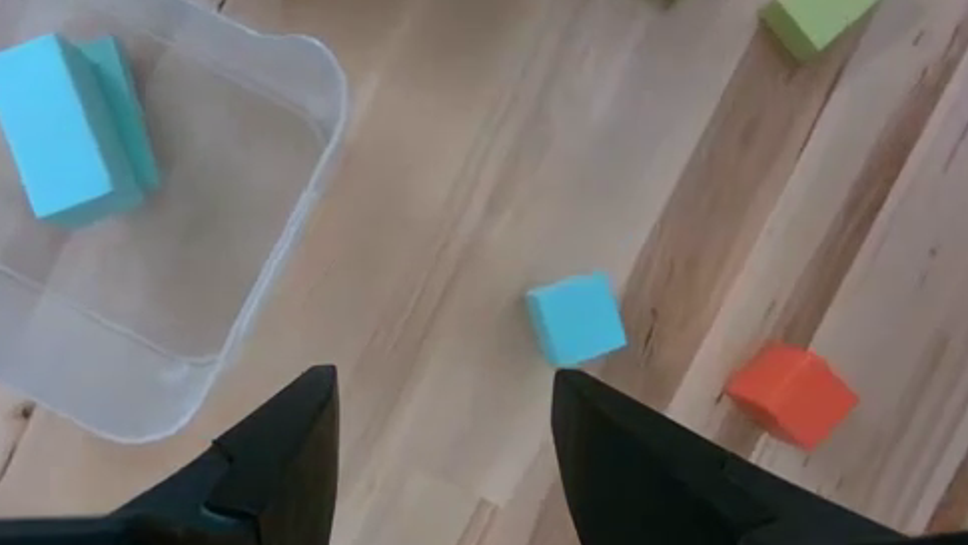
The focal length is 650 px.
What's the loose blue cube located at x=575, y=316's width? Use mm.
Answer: 33 millimeters.
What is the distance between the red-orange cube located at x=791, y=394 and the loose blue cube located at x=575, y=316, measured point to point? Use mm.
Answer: 92 millimeters.
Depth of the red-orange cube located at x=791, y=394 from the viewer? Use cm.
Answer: 25.4 centimeters.
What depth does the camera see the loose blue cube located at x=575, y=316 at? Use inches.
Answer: 9.9 inches.
